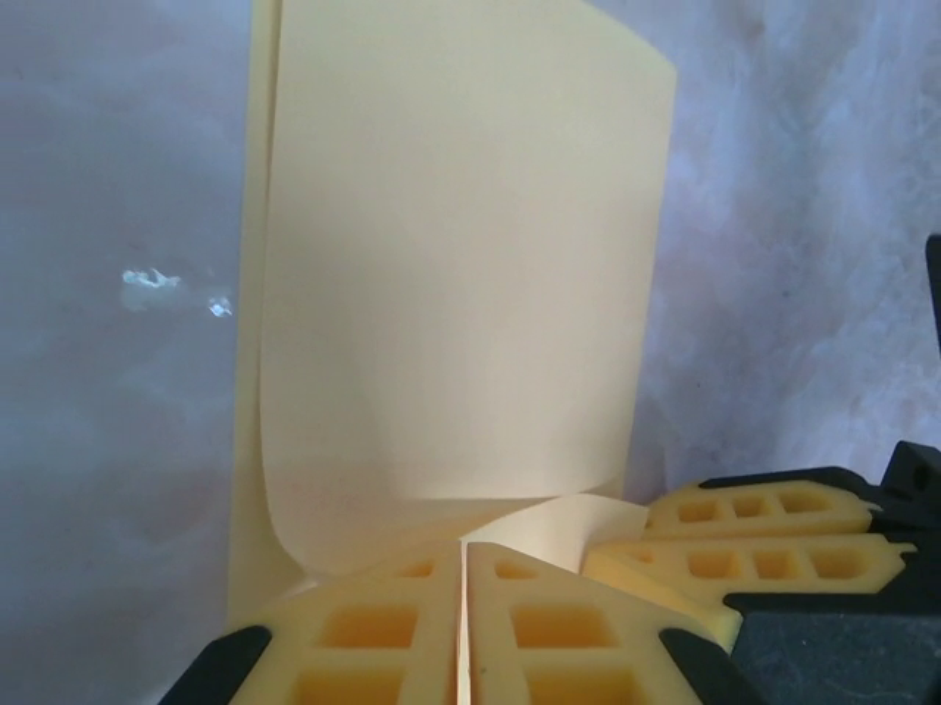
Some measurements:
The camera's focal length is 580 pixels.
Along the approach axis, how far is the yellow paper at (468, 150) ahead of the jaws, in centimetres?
About 3.9 cm

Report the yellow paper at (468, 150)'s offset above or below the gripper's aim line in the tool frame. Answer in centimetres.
Up by 6.0 cm

